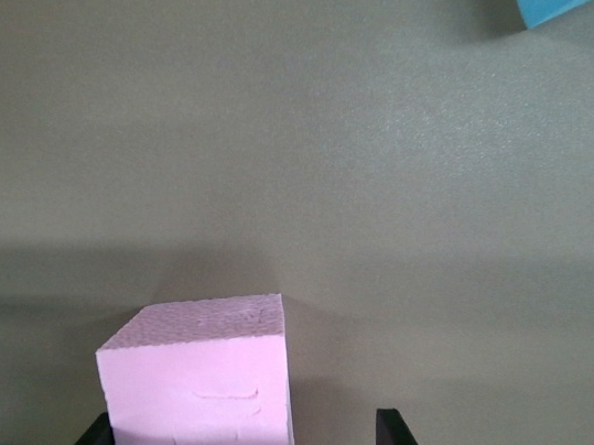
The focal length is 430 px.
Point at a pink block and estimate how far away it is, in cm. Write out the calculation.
Pixel: (194, 377)
Endpoints: (112, 420), (289, 406)
Size in pixels = sqrt((289 - 112)**2 + (420 - 406)**2) = 178 px
Physical size ~ 5.4 cm
Distance = focal length * physical size / size in pixels = 430 * 5.4 / 178 = 13.0 cm
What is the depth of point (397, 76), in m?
0.174
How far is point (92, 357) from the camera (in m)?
0.190
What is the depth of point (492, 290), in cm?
18.8
